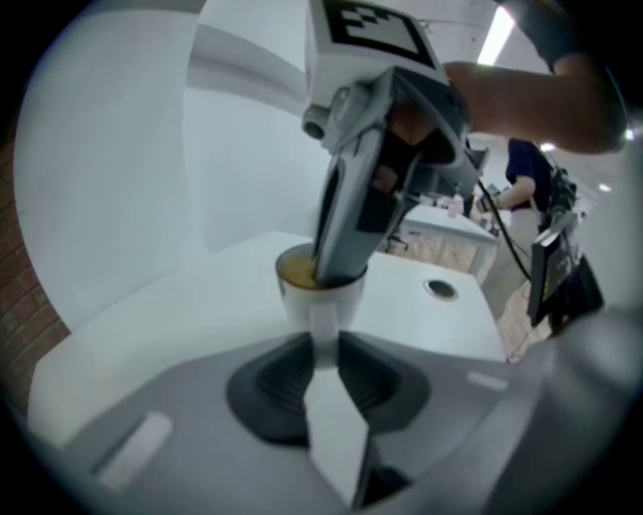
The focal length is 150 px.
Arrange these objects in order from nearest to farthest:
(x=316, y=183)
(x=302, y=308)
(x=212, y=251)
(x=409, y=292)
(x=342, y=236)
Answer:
(x=342, y=236) < (x=302, y=308) < (x=409, y=292) < (x=212, y=251) < (x=316, y=183)

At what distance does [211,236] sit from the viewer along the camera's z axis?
0.457m

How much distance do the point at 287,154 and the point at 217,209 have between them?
481 millimetres

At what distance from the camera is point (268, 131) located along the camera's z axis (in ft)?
1.881

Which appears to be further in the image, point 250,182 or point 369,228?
point 250,182

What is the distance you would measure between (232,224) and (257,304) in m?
0.496

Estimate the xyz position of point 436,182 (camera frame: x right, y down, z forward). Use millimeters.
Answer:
(79, -51, 84)

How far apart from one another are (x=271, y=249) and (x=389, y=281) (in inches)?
11.61

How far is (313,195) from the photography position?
3.368 ft

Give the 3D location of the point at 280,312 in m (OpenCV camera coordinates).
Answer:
(-0.059, 0.079, 0.204)

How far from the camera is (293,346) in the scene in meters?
0.086

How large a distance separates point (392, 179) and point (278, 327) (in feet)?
0.642

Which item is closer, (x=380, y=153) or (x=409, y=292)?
(x=380, y=153)

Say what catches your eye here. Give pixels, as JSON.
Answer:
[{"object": "cup", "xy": [338, 303]}]

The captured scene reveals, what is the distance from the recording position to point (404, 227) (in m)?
0.792

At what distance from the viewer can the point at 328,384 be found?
125 millimetres

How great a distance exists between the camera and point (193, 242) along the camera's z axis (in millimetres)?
327

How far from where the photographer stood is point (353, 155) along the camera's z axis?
7.5 centimetres
